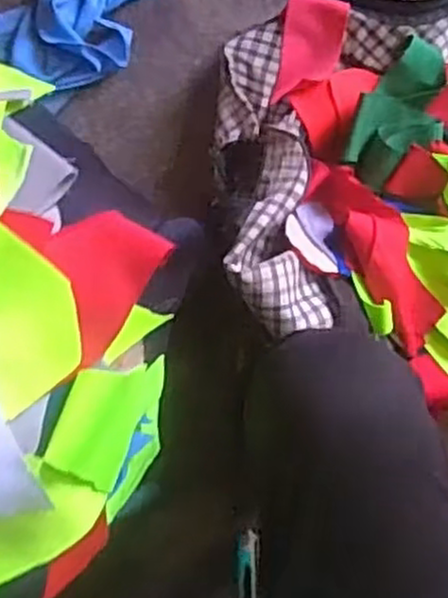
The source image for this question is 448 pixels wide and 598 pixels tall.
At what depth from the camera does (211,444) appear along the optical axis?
854mm

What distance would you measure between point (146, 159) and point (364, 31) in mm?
284

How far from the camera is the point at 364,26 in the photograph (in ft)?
2.58

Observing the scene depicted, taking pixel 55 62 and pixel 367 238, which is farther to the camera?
pixel 55 62

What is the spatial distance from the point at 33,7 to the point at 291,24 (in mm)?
290

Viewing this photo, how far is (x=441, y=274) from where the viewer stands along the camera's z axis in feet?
2.48

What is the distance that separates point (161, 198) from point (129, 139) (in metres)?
0.07

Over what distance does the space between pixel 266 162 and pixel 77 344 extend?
407 mm

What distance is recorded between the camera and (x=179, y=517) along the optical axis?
2.787ft

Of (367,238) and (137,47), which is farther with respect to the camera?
(137,47)

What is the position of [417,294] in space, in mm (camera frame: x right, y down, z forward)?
(200, -6, 757)

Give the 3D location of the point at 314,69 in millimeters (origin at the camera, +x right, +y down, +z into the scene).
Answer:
(98, -249, 783)

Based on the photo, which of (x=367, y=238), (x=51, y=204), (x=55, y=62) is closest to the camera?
(x=51, y=204)

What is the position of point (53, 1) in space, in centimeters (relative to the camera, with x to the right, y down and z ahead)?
(-18.6, -32.8, 81.0)

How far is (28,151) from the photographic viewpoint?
0.37 m

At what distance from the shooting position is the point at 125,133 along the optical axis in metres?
0.85

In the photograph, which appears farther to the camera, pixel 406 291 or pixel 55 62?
pixel 55 62

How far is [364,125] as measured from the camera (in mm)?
768

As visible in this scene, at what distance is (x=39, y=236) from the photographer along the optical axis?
1.196 feet

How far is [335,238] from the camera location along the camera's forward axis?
77.8cm

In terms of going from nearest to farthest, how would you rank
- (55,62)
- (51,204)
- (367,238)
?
1. (51,204)
2. (367,238)
3. (55,62)

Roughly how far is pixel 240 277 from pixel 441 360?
243 millimetres

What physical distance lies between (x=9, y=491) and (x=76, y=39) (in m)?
0.60
